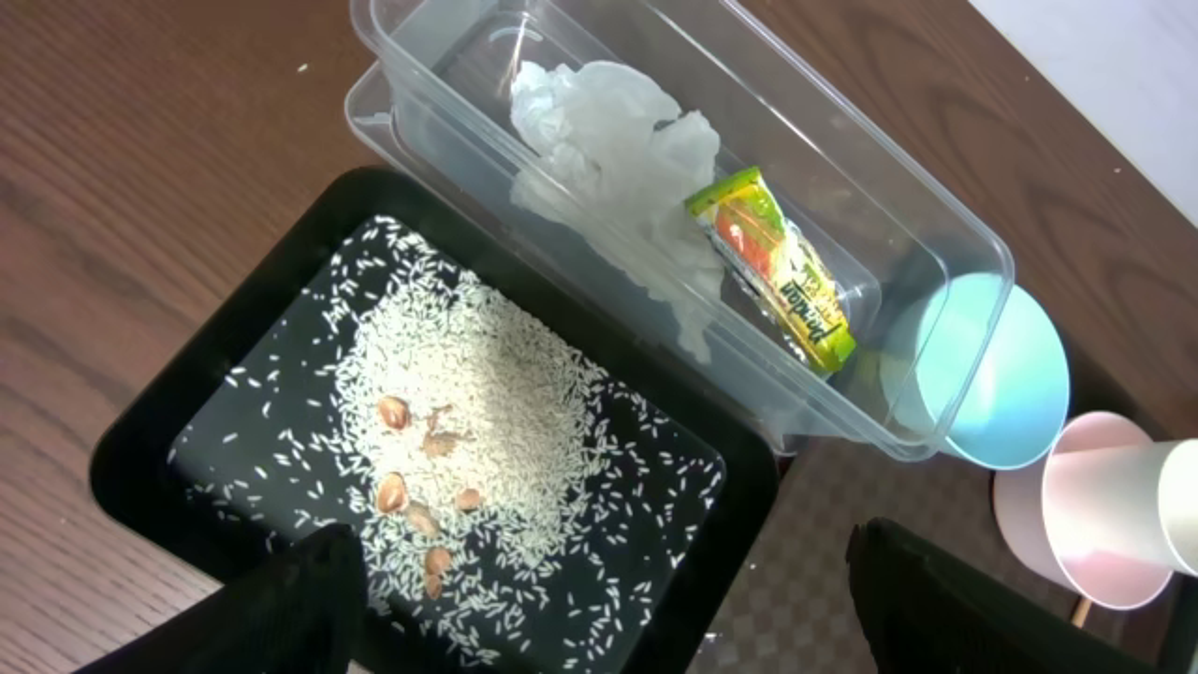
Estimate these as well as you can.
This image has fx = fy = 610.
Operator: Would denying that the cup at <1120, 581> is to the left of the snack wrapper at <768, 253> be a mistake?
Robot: No
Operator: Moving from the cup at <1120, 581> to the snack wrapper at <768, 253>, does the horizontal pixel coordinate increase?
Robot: No
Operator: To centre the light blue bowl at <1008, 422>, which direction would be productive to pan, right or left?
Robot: Right
